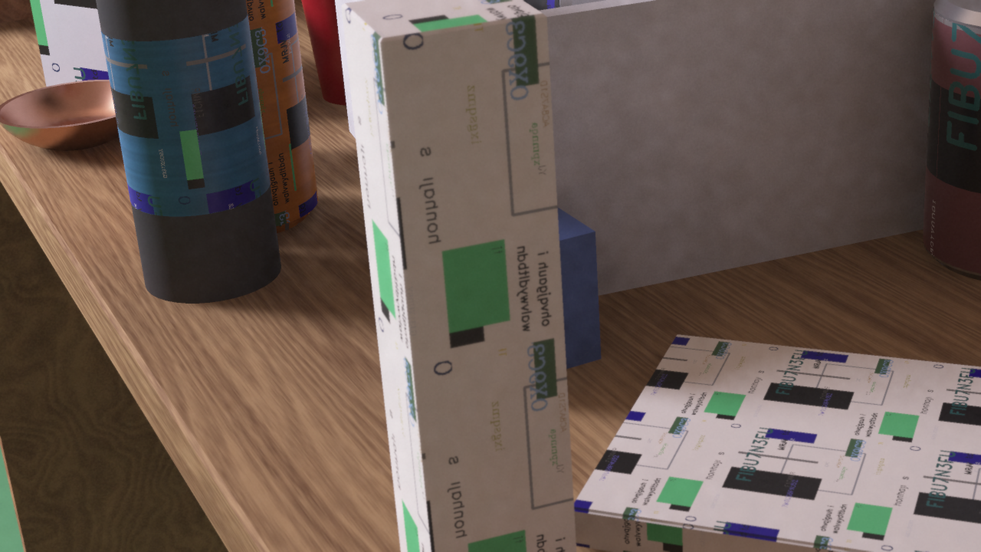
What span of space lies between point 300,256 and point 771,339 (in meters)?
0.223

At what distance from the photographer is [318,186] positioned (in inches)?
31.38

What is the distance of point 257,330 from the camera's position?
0.648 m

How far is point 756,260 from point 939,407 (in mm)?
161

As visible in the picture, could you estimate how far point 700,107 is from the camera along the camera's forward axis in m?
0.639

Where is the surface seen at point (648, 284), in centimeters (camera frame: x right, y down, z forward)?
(6.6, 0.4, 66.2)

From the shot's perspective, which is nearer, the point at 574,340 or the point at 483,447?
the point at 483,447

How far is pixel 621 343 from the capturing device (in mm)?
615

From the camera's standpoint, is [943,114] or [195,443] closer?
[195,443]

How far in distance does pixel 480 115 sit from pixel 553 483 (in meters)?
0.109

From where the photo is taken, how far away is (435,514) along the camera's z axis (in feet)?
1.406

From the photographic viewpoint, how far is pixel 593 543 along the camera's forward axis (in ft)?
1.602

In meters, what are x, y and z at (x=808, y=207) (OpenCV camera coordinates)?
(0.135, -0.029, 0.673)

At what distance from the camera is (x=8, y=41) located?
110.3 centimetres

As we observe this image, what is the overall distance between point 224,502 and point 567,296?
14.6 cm

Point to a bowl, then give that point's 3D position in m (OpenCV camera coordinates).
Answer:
(62,112), at (-0.246, -0.094, 0.914)

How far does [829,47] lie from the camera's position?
0.647 m

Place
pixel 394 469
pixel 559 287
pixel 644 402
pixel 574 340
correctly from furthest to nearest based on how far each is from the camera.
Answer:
pixel 574 340
pixel 644 402
pixel 394 469
pixel 559 287
